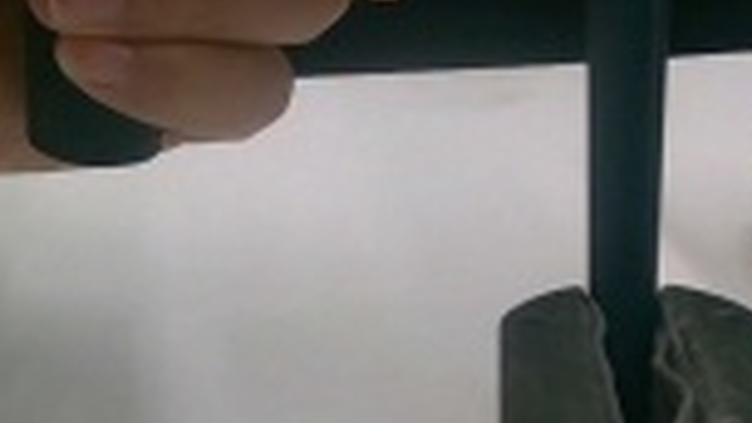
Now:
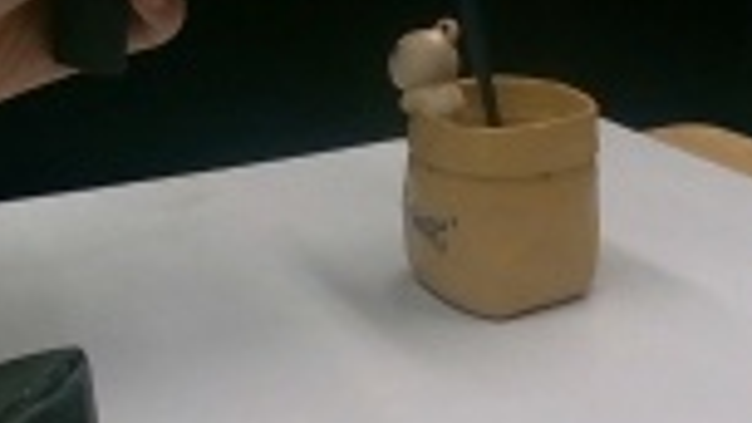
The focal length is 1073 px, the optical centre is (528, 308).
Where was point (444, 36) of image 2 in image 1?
out of view
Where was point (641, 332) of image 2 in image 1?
out of view
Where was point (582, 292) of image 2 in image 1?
out of view
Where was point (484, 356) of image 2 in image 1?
out of view
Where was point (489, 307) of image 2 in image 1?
out of view
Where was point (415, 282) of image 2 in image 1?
out of view
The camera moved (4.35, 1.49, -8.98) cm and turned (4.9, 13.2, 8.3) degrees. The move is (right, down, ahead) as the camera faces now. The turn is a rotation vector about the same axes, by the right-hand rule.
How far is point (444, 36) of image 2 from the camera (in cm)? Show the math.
Match in image 1: out of view, so can't triangulate
Estimated depth ≈ 40.6 cm
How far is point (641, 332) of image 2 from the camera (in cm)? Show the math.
Match in image 1: out of view, so can't triangulate
Estimated depth ≈ 40.5 cm
